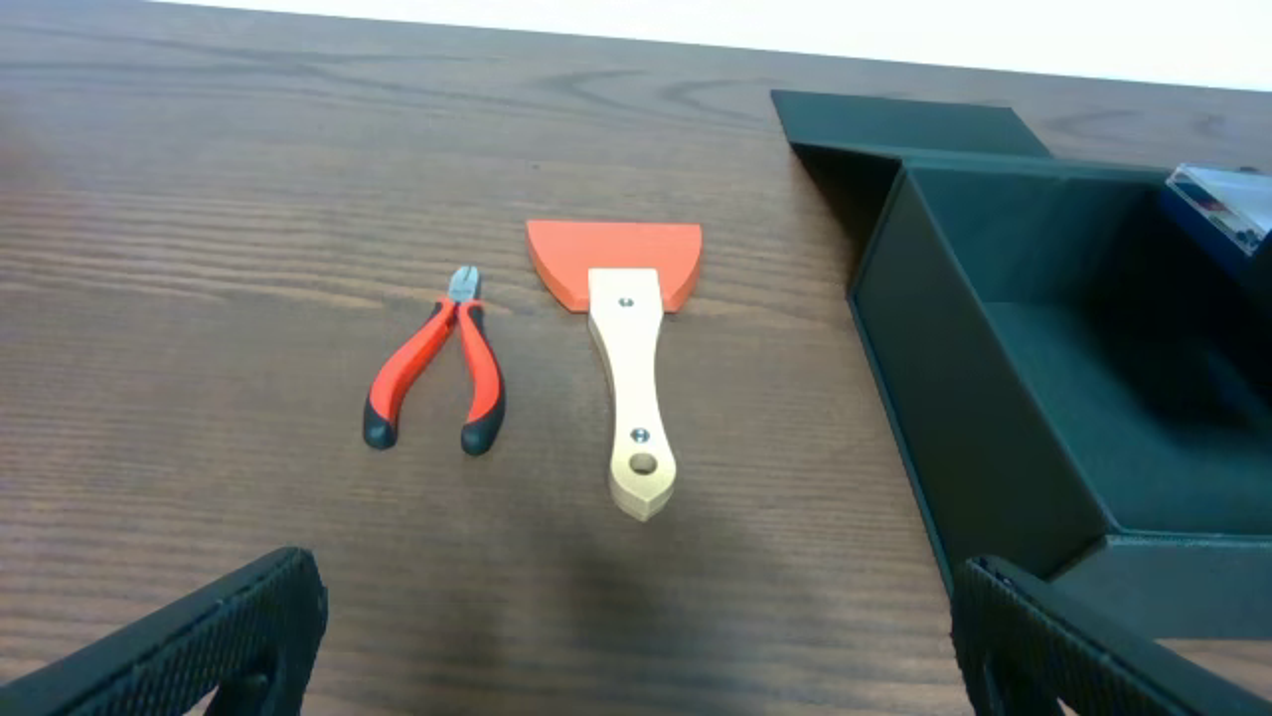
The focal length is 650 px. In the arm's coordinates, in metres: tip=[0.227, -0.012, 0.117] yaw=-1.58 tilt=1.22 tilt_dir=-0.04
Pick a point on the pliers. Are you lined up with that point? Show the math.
Pliers: pixel (458, 309)
Spot straight below the gripper: below the picture
Offset right in the picture ≈ -0.076 m
Offset up in the picture ≈ 0.181 m
Picture right, in the arm's axes = (cos(yaw), sin(yaw)) = (cos(-1.58), sin(-1.58)) = (-0.009, -1.000)
Picture up, in the arm's axes = (-sin(yaw), cos(yaw)) = (1.000, -0.009)
Move = offset right × picture right + offset up × picture up = -0.076 × (-0.009, -1.000) + 0.181 × (1.000, -0.009) = (0.182, 0.074) m
New position = tip + move = (0.227, -0.012) + (0.182, 0.074) = (0.409, 0.062) m
Length of the move = √(0.182² + 0.074²) = 0.196 m
Lined up (within 0.02 m)? 0.196 ≥ 0.02, so no
